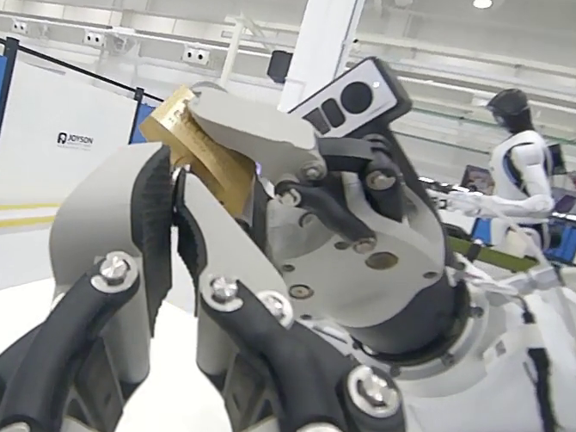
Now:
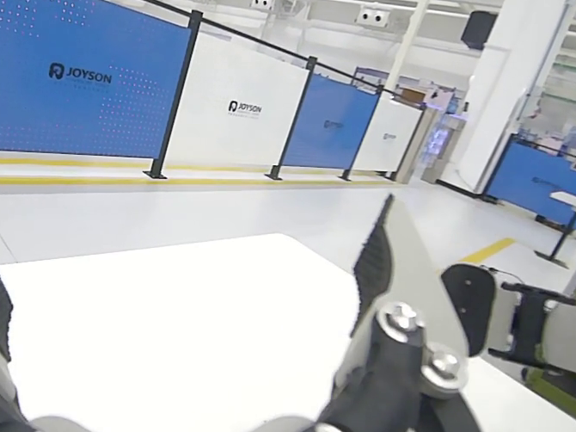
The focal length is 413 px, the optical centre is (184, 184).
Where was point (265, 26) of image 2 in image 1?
[99, 61]
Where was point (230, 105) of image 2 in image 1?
[59, 137]
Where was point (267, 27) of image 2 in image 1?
[101, 62]
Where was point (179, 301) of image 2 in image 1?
out of view
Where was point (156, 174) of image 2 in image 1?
out of view
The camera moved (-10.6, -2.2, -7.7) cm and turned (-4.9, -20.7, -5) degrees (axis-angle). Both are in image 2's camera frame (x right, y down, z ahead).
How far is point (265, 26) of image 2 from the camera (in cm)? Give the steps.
Same point in image 1: (99, 61)
Lens distortion: small
With the camera's turn undone = (99, 61) rotated by (4.9, 20.7, 5) degrees = (263, 21)
Shift in y = 21 - 26 = -5 px, too small to triangulate
Depth by eye ≈ 807.0 cm
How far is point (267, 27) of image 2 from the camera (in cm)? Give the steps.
Same point in image 1: (101, 62)
Lens distortion: small
With the camera's turn undone = (101, 62) rotated by (4.9, 20.7, 5) degrees = (265, 22)
Shift in y = 22 - 27 = -5 px, too small to triangulate
Depth by eye ≈ 806.9 cm
